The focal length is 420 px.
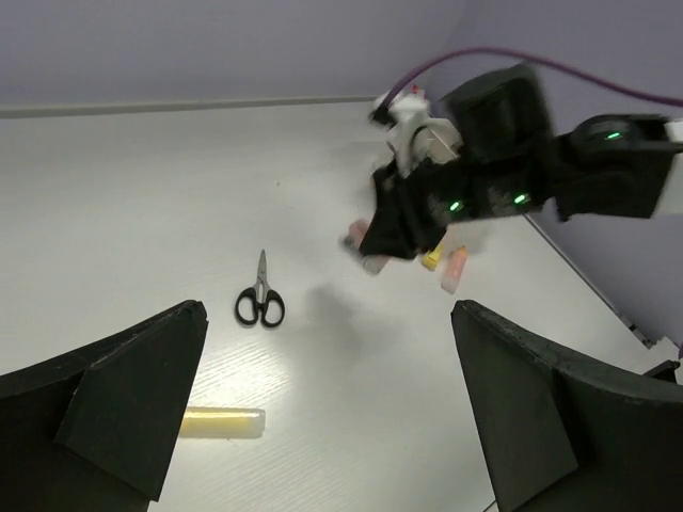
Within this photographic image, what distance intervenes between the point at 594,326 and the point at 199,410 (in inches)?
24.73

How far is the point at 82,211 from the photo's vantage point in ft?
1.62

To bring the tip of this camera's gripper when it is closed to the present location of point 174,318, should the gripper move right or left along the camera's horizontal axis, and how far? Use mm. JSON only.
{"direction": "left", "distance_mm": 46}

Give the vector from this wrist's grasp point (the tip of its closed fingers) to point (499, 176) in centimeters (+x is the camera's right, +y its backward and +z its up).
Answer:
(13.5, -19.5, 8.7)

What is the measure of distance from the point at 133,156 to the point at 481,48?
71.6 cm

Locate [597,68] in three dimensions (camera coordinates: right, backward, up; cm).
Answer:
(43.3, -70.8, 33.1)

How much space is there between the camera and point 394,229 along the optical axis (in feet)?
1.40

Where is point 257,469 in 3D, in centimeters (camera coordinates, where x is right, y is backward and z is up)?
(-8.2, -39.1, -19.6)

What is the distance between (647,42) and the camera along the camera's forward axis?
0.65m

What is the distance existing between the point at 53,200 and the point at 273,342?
0.31 meters

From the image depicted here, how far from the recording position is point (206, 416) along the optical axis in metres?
0.40

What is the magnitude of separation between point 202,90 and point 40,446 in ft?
2.44

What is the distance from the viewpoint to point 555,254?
0.78 meters

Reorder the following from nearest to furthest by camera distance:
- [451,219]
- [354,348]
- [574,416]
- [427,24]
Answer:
[574,416]
[451,219]
[354,348]
[427,24]

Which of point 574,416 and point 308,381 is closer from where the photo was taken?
point 574,416

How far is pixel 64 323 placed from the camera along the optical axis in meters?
0.41

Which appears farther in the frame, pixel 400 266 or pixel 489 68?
pixel 489 68

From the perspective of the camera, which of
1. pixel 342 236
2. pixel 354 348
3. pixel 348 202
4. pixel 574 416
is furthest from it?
pixel 348 202

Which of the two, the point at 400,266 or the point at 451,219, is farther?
the point at 400,266

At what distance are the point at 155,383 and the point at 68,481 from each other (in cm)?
3.5

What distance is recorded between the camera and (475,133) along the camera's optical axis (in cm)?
32.2

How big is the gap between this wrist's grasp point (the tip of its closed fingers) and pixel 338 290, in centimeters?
40.4

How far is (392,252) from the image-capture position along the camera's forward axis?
1.468 ft

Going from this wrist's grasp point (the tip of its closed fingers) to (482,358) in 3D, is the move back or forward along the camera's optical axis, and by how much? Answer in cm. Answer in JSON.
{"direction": "back", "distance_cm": 2.8}

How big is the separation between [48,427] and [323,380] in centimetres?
41.1

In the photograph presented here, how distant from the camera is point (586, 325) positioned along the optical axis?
683mm

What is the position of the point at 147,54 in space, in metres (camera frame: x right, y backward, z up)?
(-0.294, -0.617, 0.309)
